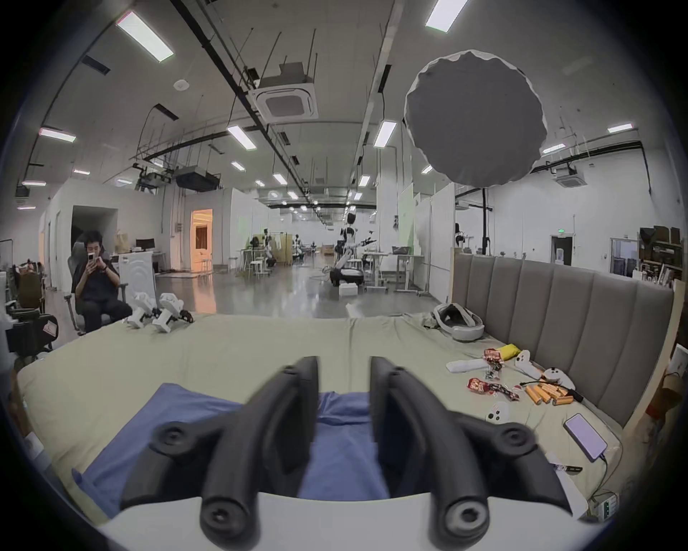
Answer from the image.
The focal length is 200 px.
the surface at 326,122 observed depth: 5.21m
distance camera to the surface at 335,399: 0.40m
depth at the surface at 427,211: 3.43m
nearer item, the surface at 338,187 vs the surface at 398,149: the surface at 398,149
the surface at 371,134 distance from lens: 5.63m
